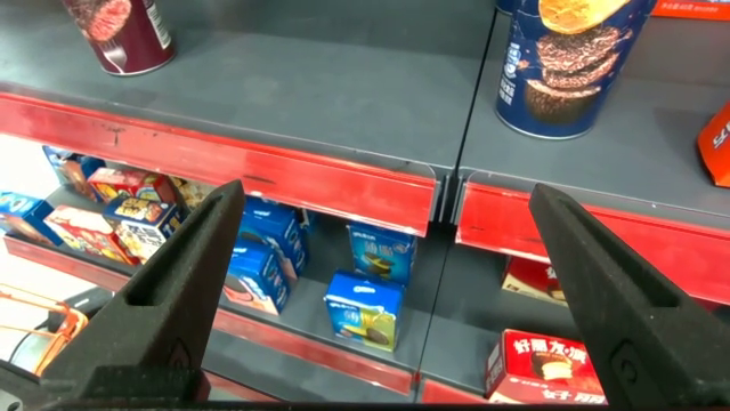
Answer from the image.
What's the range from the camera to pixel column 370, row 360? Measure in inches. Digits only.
21.4

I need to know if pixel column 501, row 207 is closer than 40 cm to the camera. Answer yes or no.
Yes

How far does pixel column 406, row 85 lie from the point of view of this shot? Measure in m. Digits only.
0.304

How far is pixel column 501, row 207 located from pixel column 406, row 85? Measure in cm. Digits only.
13.4

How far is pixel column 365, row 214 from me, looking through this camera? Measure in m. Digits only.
0.263

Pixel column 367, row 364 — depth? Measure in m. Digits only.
0.549

